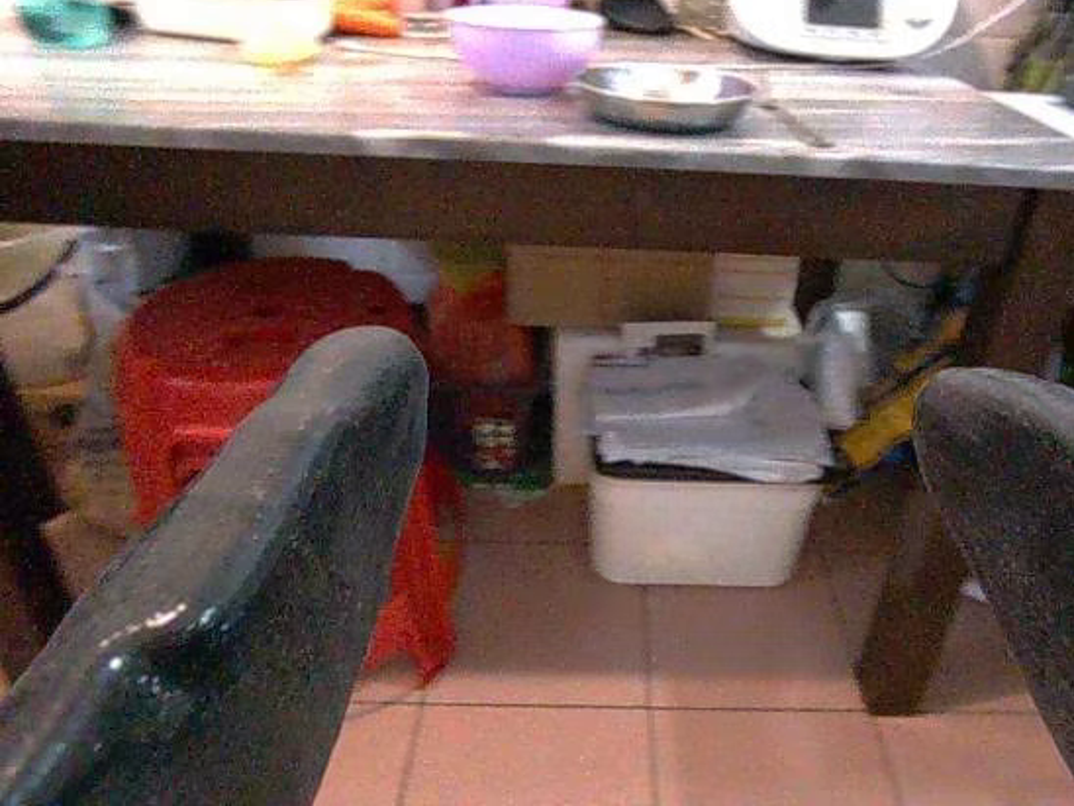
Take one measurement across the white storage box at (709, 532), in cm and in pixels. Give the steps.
Physical size ≈ 28.3 cm
Edge pixels: (592, 526), (803, 537)
Size in the image = √((803 - 592)² + (537 - 526)²) = 211 px
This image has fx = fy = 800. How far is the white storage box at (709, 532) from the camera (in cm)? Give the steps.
Distance = focal length · physical size / size in the image = 800 · 28.3 / 211 = 107.3 cm
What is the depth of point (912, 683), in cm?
94.7
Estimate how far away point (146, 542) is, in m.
0.062
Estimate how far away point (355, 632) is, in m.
0.079
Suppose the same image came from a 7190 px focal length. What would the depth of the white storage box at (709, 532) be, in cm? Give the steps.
Distance = focal length · physical size / size in the image = 7190 · 28.3 / 211 = 964.3 cm
